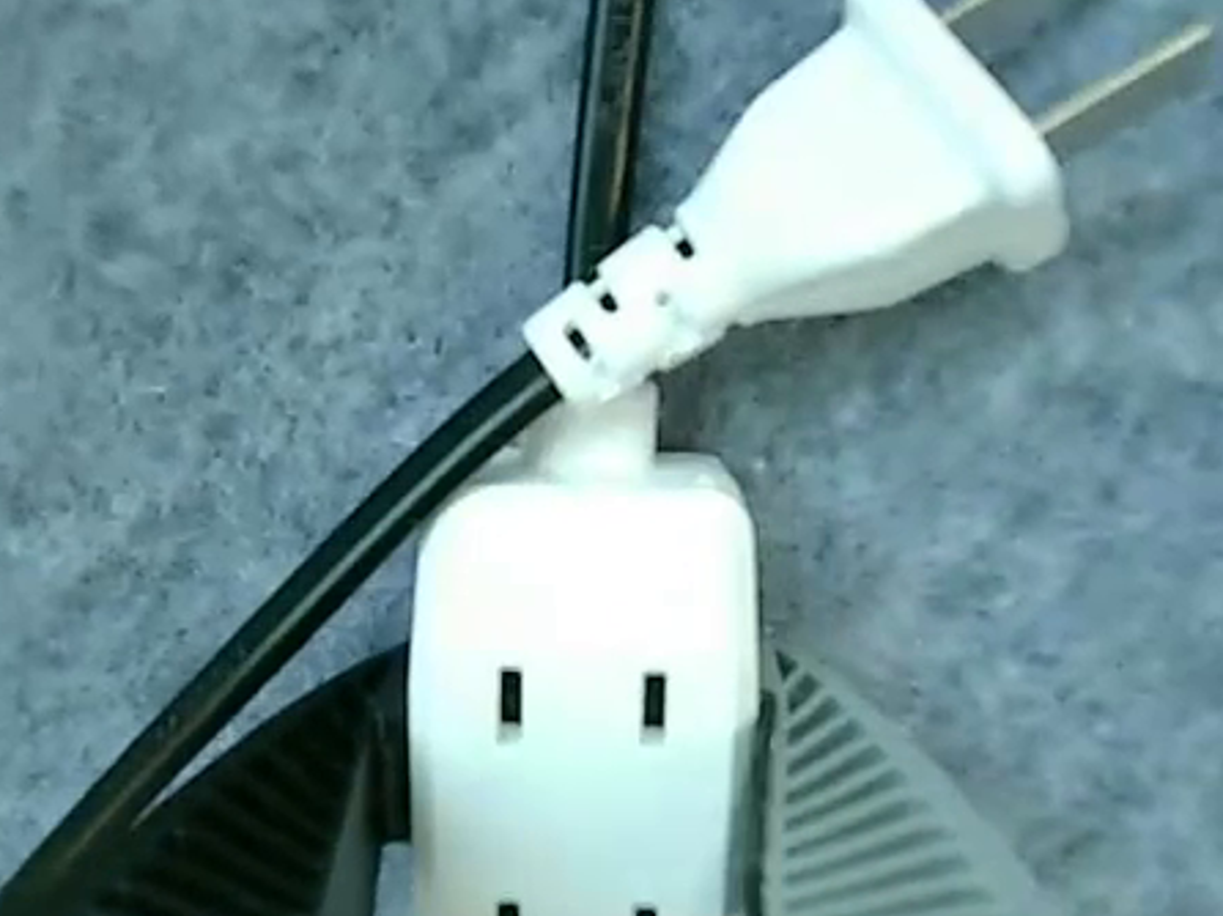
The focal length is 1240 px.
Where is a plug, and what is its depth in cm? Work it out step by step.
Pixel: (887, 171)
Edges: (765, 92), (956, 276)
Size in pixels = sqrt((956 - 765)**2 + (276 - 92)**2) = 265 px
True size ~ 2.0 cm
Depth = focal length * true size / size in pixels = 1240 * 2.0 / 265 = 9.4 cm
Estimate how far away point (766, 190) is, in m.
0.093
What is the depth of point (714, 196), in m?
0.095
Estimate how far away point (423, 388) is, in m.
0.117
